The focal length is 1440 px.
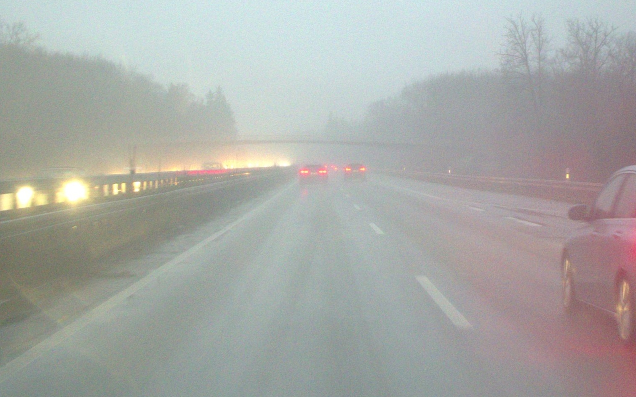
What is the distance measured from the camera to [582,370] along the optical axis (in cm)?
1078

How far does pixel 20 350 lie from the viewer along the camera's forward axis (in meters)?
11.5

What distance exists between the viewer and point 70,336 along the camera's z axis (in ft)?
41.9

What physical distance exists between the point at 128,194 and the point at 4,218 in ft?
38.6

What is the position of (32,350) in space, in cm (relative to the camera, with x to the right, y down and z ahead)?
(-230, 121, 1166)

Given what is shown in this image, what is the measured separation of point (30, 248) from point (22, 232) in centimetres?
51

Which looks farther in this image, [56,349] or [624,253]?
[56,349]

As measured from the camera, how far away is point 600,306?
13417mm

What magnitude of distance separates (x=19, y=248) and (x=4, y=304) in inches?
135

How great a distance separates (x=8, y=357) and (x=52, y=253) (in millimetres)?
5858

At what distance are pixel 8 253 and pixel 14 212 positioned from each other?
3.02 meters

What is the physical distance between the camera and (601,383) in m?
10.0

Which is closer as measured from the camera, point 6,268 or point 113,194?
point 6,268

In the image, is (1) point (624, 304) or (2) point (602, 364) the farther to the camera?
(2) point (602, 364)

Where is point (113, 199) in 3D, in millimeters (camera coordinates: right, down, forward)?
(-4213, 24, 29855)

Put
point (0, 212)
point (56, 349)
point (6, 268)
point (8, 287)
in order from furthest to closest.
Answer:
point (0, 212) > point (6, 268) > point (8, 287) > point (56, 349)

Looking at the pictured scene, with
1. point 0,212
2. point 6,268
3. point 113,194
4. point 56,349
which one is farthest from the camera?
point 113,194

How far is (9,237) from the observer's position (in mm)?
17518

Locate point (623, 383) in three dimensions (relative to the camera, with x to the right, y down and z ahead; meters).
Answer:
(2.13, 1.28, 10.05)

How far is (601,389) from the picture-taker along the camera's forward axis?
32.1 feet

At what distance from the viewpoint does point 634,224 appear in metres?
10.0

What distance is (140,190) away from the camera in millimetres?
33643

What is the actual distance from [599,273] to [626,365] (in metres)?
2.62
